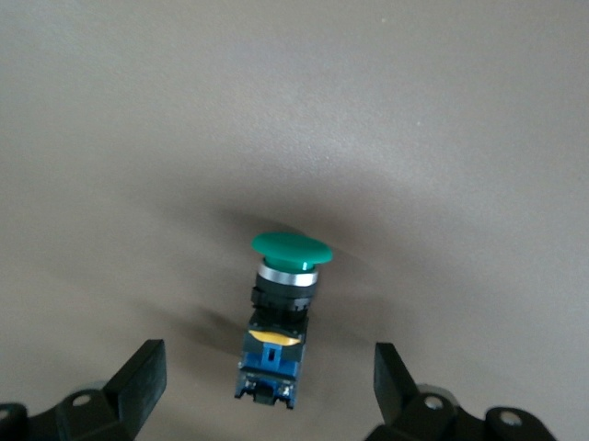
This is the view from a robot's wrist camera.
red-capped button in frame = no
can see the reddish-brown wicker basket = no
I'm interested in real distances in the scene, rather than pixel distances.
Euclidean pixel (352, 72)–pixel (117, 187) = 14 cm
